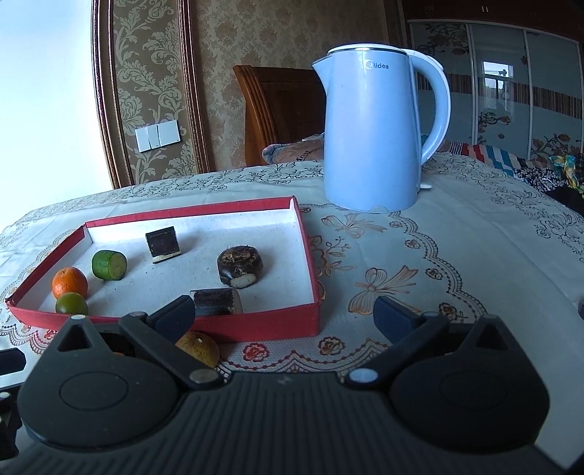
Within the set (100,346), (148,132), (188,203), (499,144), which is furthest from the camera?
(499,144)

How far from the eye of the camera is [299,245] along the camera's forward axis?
293 mm

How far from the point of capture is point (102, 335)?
7.0 centimetres

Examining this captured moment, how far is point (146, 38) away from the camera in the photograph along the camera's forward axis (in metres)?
0.74

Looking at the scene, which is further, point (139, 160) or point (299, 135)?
point (299, 135)

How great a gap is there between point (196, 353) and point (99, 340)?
10.1 centimetres

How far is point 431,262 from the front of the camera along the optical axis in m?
0.24

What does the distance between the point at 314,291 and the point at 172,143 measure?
0.99m

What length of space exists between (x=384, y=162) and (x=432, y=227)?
0.11 metres

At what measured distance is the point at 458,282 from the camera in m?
0.21

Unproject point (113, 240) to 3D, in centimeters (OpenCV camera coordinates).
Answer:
(-24.8, 1.3, 34.2)

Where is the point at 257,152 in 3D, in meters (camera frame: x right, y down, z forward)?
(-0.117, -0.362, 1.213)

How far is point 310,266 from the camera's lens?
214 mm

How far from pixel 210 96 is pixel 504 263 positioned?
3.929ft

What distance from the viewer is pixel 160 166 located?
958 mm

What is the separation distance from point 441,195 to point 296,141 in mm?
1028

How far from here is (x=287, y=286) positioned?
0.775 ft

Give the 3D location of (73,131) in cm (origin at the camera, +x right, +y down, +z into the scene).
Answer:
(-74.0, -35.1, 69.9)

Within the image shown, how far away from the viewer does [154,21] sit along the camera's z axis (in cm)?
72.7

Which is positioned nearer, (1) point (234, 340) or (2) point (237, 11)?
(1) point (234, 340)

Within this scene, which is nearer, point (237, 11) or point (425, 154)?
point (425, 154)

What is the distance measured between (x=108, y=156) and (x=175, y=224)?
69.8 cm

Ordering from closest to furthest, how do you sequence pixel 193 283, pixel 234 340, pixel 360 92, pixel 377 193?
pixel 234 340
pixel 193 283
pixel 360 92
pixel 377 193
